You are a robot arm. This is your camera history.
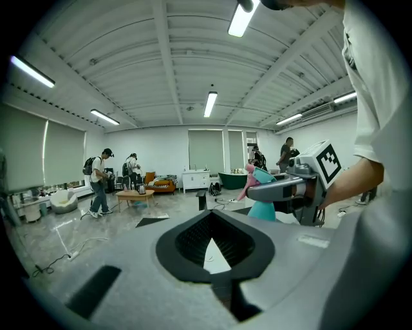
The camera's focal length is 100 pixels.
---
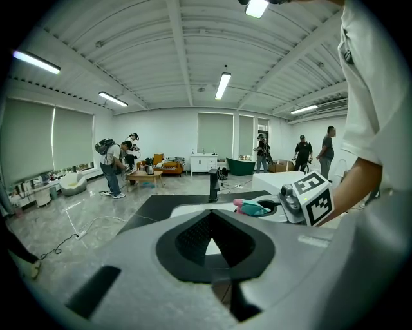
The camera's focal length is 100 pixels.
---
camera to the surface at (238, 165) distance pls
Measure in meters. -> 3.52 m
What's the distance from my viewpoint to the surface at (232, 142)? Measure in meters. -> 4.14 m
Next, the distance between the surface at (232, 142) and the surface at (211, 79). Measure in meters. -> 2.63 m
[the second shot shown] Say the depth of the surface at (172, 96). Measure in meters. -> 2.94 m
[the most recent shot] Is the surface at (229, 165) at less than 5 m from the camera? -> Yep
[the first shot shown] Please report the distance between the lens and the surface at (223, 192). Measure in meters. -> 3.34 m
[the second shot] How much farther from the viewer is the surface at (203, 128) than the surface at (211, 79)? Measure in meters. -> 1.82 m
